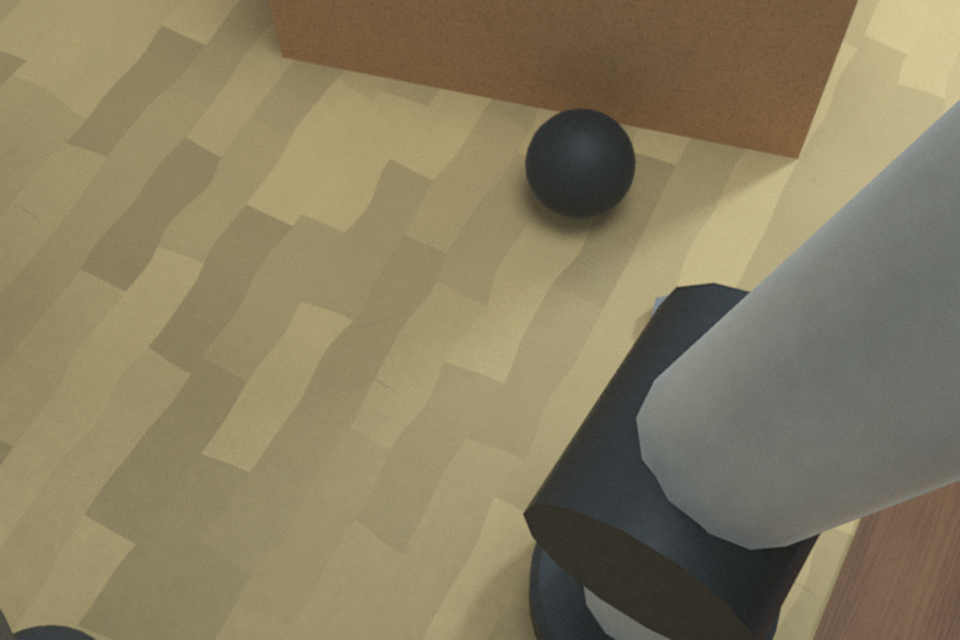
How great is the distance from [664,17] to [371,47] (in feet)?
0.562

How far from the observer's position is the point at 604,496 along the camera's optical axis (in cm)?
35.0

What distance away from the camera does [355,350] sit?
0.608 m

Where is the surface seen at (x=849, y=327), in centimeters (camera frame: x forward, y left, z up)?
(23.2, -7.2, -0.1)

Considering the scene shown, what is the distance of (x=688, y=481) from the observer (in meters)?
0.327

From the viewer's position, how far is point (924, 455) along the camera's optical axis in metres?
0.242

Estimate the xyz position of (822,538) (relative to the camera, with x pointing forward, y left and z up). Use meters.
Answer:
(0.558, -0.161, -0.102)

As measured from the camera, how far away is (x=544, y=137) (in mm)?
604

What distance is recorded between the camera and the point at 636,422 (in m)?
0.362

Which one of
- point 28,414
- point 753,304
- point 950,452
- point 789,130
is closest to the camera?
point 950,452

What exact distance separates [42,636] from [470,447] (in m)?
0.210

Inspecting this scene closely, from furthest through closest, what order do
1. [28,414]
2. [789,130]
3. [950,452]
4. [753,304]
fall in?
1. [789,130]
2. [28,414]
3. [753,304]
4. [950,452]

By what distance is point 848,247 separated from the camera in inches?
9.15

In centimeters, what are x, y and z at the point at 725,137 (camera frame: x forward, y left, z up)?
(65.5, -13.5, 10.0)

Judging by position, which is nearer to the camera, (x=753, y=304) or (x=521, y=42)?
(x=753, y=304)

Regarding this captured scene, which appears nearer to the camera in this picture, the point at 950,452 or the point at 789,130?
the point at 950,452

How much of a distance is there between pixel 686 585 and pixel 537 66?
1.203 ft

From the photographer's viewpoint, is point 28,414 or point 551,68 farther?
point 551,68

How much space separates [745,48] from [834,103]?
4.25 inches

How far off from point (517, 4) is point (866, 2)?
0.235m

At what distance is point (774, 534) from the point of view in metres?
0.324

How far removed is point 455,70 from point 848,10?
0.710 feet

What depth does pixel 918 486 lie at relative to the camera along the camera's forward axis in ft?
0.867
